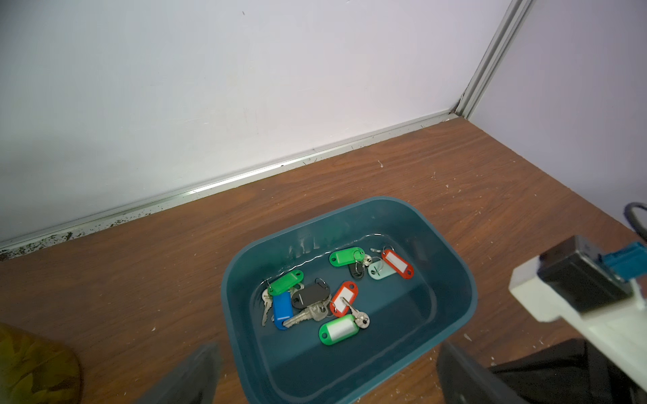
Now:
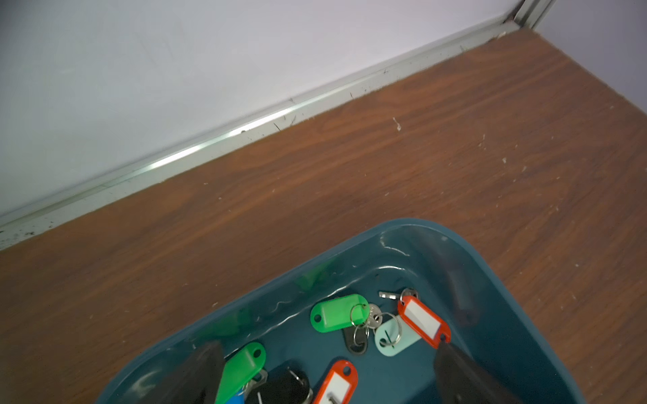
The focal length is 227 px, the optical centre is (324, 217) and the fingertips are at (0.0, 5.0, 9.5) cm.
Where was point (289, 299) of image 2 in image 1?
[317, 246]
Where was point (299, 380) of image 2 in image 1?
[323, 287]
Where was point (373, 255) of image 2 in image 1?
[366, 225]
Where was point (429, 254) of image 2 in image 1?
[398, 222]
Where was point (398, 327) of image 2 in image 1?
[382, 265]
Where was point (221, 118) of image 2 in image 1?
[271, 156]
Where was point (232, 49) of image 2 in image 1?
[286, 119]
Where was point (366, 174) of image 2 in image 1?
[362, 189]
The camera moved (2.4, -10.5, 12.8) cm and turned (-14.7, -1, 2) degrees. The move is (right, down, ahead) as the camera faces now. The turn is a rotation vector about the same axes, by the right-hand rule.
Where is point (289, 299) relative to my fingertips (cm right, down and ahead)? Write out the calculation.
Match in image 1: (317, 246)
Lens distortion: small
With the camera's turn undone = (317, 246) rotated by (14.7, 1, -2) degrees = (321, 188)
Parallax in y = 188 - 299 = -111 px
Pixels from centre = 188 - 217 = -29 px
Depth = (focal length * move down - pixels from centre * move ahead) / parallax = (227 * (-10.5) - (-29) * 12.8) / (-111) = (-2383.5 - (-371.2)) / (-111) = -2012.3 / (-111) = 18.1 cm
Right of the camera ≈ -2.7 cm
Down from the camera ≈ 6.1 cm
From the fingertips = (right, down, depth) - fingertips = (-2.7, 6.1, 18.1) - (0.0, 5.0, 9.5) = (-2.7, 1.1, 8.6) cm
Would closing now pinch that exact spot? no
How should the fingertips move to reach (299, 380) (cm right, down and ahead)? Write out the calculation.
Match in image 1: (323, 287)
Lens distortion: small
With the camera's turn undone = (323, 287) rotated by (14.7, 1, -2) degrees = (328, 227)
Parallax in y = 227 - 380 = -153 px
Pixels from centre = 227 - 217 = 10 px
Depth = (focal length * move down - pixels from centre * move ahead) / parallax = (227 * (-10.5) - 10 * 12.8) / (-153) = (-2383.5 - 128) / (-153) = -2511.5 / (-153) = 16.4 cm
Right of the camera ≈ -1.8 cm
Down from the camera ≈ 11.0 cm
From the fingertips = (right, down, depth) - fingertips = (-1.8, 11.0, 16.4) - (0.0, 5.0, 9.5) = (-1.8, 6.0, 6.9) cm
Would closing now pinch that exact spot? no
